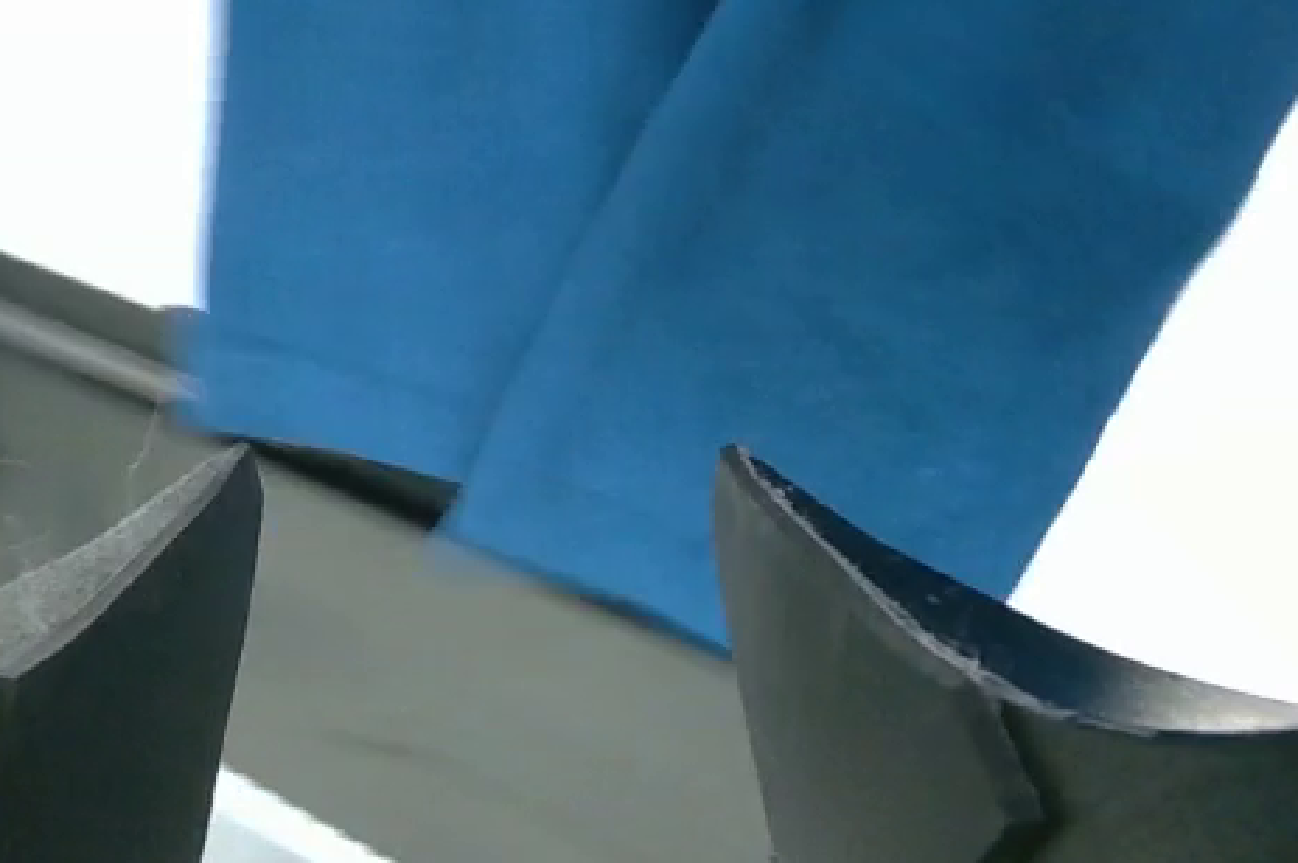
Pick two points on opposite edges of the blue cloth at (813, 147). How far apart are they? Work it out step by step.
True size ≈ 19.6 cm
Endpoints: (222, 147), (1265, 147)
Apparent size = 1265 − 222 = 1043 px
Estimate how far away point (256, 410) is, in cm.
27.3
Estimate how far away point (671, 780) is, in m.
0.255
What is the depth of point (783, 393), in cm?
20.6
